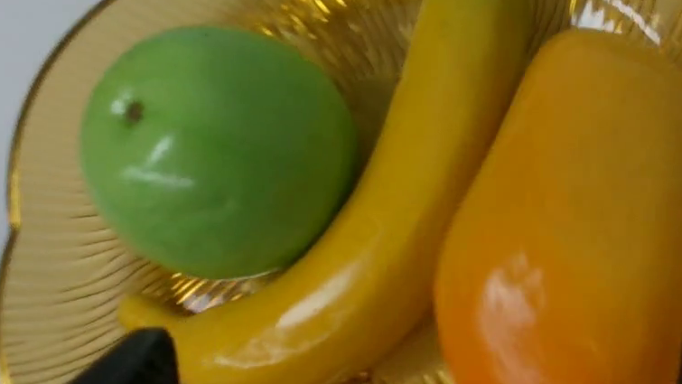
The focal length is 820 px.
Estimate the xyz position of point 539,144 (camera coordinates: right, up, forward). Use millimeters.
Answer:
(52, 13, 212)

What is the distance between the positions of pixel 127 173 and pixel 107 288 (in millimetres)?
63

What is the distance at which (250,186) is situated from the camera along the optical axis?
0.25m

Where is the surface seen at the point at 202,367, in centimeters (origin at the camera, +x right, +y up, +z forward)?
(-4.2, -5.3, 25.5)

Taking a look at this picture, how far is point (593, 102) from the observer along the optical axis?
0.21 meters

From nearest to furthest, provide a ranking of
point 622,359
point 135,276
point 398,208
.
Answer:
point 622,359
point 398,208
point 135,276

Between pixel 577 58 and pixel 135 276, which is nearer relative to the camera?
pixel 577 58

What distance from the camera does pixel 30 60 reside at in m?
0.40

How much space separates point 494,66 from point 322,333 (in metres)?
0.10

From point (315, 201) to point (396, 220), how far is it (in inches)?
1.35

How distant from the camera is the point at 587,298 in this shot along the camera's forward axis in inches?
7.47

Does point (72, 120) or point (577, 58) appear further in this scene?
point (72, 120)

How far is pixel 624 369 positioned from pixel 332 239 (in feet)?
0.32

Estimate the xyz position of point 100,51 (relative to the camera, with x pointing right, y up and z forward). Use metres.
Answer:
(-0.093, 0.055, 0.324)

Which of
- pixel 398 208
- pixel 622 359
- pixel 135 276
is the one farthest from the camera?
pixel 135 276

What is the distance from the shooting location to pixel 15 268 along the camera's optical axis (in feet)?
1.04

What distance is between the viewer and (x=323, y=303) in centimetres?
23.9

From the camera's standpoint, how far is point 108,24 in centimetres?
32.5

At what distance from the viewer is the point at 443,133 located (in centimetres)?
24.2

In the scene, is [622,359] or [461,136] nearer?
[622,359]

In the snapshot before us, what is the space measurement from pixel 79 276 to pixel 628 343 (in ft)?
0.67

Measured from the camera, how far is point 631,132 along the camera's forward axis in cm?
20.8
